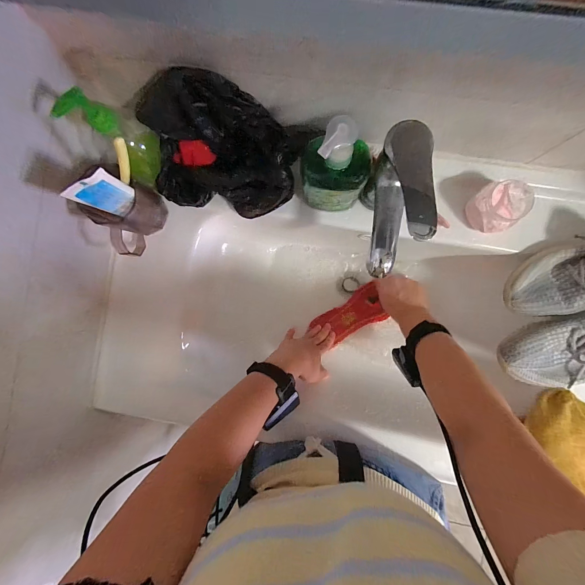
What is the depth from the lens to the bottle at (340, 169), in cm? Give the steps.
Opposite edges: (337, 115), (337, 211)
Physical size parallel to the image plane ≈ 11.7 cm
Size in pixels = 211 - 115 = 96 px
Focal length ≈ 280 px
Distance = focal length · physical size / size in pixels = 280 · 11.7 / 96 = 34.1 cm
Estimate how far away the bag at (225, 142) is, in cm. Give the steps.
Opposite edges: (140, 123), (280, 123)
Physical size parallel to the image plane ≈ 18.9 cm
Size in pixels = 280 - 140 = 140 px
Distance = focal length · physical size / size in pixels = 280 · 18.9 / 140 = 37.8 cm
